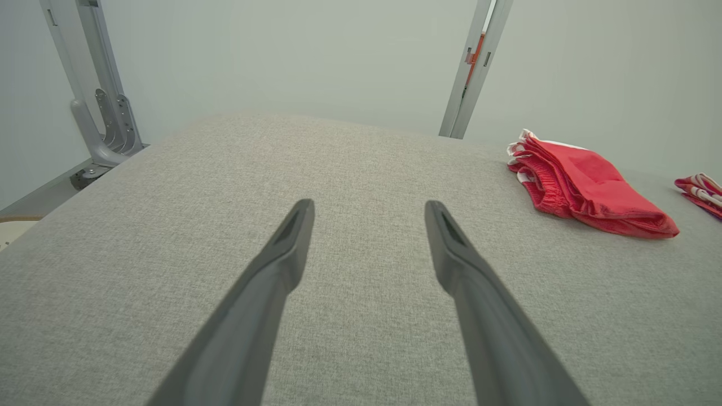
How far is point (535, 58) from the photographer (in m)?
0.691

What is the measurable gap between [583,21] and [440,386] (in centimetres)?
86.2

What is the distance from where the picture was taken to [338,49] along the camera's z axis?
716 mm

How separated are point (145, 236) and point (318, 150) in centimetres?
22.0

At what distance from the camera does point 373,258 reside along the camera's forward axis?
23.8 centimetres

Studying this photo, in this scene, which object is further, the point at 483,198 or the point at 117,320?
the point at 483,198

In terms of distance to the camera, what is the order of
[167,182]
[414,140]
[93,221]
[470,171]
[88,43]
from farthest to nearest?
[88,43], [414,140], [470,171], [167,182], [93,221]

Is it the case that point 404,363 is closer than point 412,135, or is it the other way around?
point 404,363

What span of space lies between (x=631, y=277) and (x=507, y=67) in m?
0.625

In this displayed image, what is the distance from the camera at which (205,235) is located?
0.775 ft

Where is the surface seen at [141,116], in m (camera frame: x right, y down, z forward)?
(-0.717, -0.250, 0.865)

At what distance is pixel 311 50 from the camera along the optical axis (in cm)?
72.3

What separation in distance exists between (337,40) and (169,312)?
712 mm

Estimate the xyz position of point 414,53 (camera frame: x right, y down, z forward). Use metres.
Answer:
(0.137, -0.363, 0.708)

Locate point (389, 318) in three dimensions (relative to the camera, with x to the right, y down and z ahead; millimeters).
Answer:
(20, 92, 200)

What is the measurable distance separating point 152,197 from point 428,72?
0.686m

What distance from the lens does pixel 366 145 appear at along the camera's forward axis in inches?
16.28

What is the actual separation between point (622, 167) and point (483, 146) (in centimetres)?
68.4

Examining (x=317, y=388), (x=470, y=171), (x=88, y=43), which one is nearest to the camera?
(x=317, y=388)

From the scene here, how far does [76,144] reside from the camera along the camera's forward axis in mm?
736

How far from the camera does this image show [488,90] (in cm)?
74.4

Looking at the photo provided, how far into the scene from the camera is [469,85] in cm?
74.1

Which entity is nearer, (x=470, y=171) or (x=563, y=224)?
(x=563, y=224)
